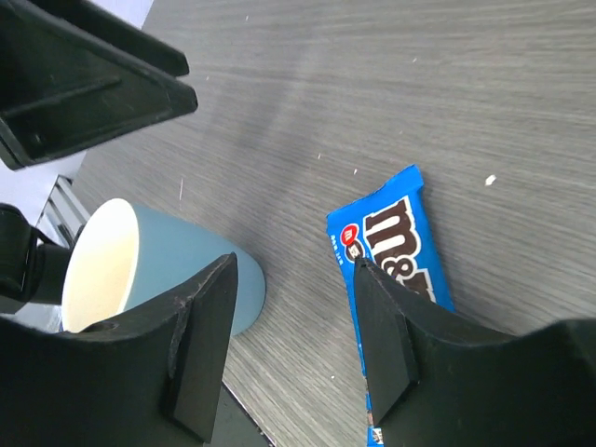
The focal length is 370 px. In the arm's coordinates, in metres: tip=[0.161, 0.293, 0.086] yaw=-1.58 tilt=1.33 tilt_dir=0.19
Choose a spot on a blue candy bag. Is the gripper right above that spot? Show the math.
Blue candy bag: at (384, 227)
Going straight down, the gripper lands at: (378, 294)
Offset right in the image ≈ 0.016 m
Offset up in the image ≈ 0.030 m
Image right, in the arm's axes = (cos(yaw), sin(yaw)) = (cos(-1.58), sin(-1.58)) = (-0.009, -1.000)
Image up, in the arm's axes = (-sin(yaw), cos(yaw)) = (1.000, -0.009)
Move = offset right × image right + offset up × image up = 0.016 × (-0.009, -1.000) + 0.030 × (1.000, -0.009) = (0.030, -0.016) m
Goal = tip + move = (0.161, 0.293) + (0.030, -0.016) = (0.191, 0.277) m
Distance to move = √(0.030² + (-0.016)²) = 0.034 m
Lined up (within 0.02 m)? 0.034 ≥ 0.02, so no
